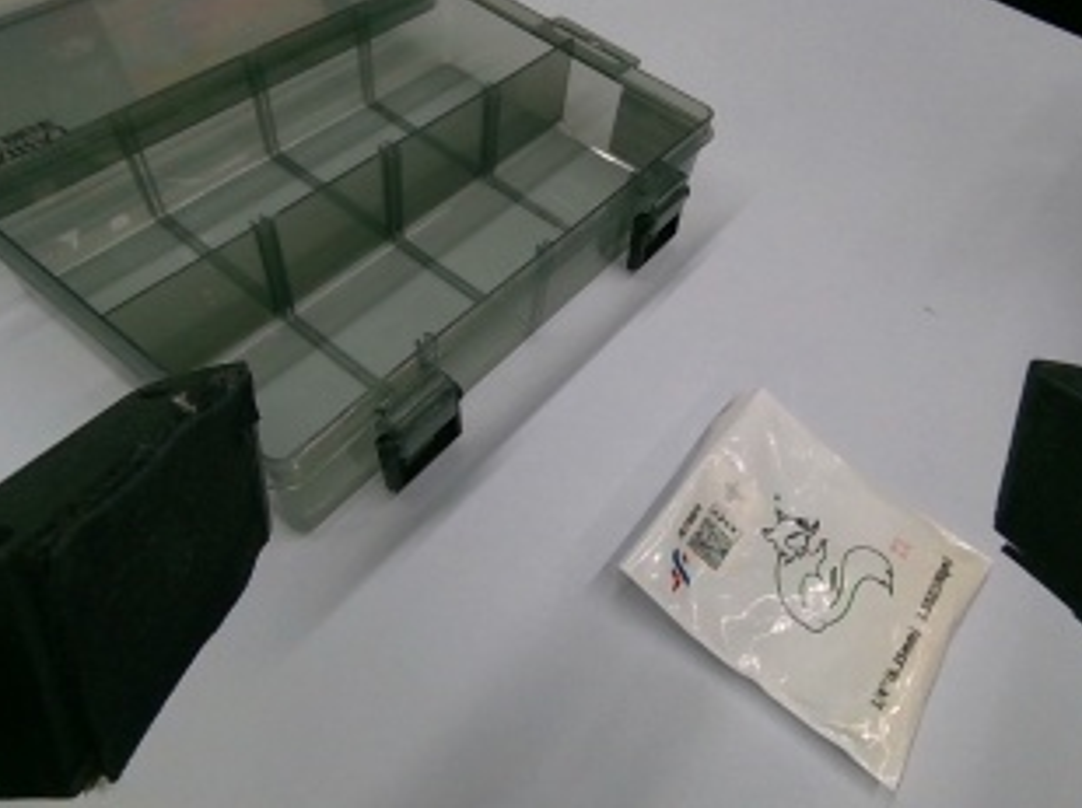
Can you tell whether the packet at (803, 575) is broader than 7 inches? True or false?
false

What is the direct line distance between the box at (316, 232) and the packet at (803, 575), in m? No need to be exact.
0.18 meters

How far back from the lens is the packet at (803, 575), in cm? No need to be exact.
21 centimeters

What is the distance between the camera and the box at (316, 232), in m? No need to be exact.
0.23 meters

